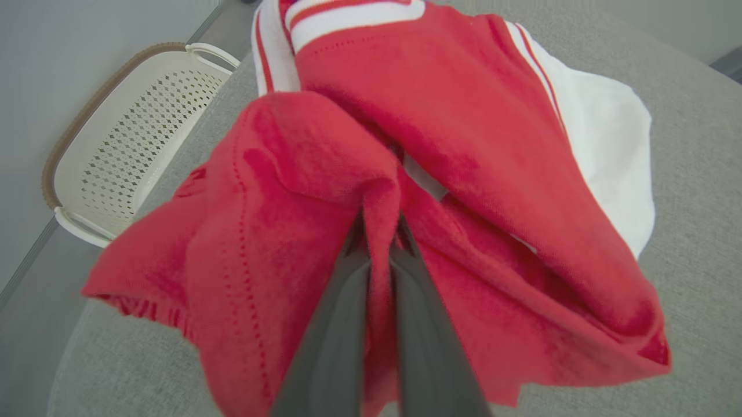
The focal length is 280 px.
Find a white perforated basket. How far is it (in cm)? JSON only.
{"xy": [127, 132], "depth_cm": 40.0}
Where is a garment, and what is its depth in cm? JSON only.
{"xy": [431, 122], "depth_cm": 10.1}
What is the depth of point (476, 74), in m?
0.12
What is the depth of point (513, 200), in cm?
9.9
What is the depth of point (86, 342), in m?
0.15
